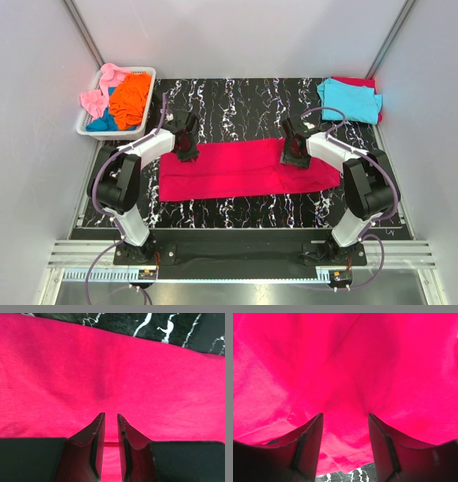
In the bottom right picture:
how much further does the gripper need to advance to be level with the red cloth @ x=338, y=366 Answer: 0.027 m ahead.
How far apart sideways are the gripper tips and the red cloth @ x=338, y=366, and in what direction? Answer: Just about 0.006 m left.
